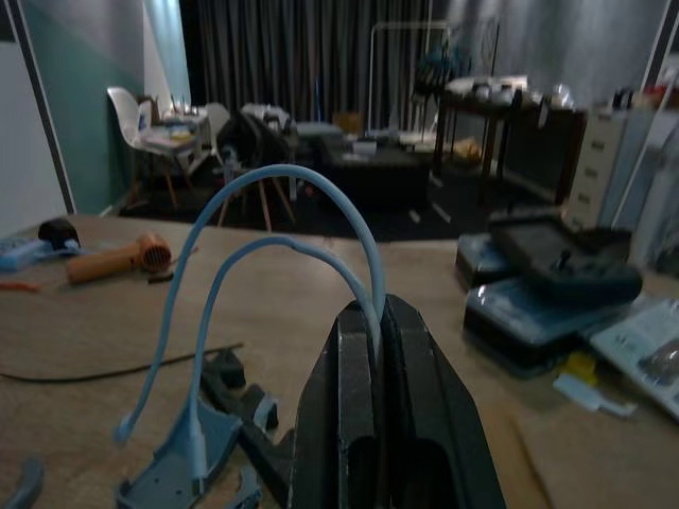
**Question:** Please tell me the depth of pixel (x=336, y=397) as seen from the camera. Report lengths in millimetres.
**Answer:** 72 mm

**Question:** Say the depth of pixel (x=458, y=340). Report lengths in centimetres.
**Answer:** 39.4 cm

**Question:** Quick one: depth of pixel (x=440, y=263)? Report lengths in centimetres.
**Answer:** 54.2 cm

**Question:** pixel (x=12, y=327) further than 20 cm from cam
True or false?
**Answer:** true

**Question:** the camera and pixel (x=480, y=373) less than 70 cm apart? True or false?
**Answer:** true

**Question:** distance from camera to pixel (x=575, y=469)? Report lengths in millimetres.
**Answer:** 264 mm

